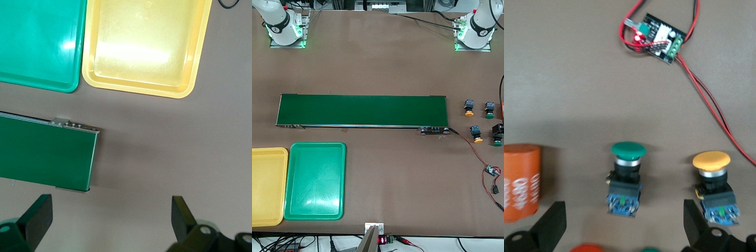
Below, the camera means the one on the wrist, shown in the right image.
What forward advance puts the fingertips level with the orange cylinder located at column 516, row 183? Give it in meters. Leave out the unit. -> 0.056
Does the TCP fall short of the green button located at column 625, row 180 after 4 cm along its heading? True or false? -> true
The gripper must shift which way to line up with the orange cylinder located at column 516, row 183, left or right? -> left
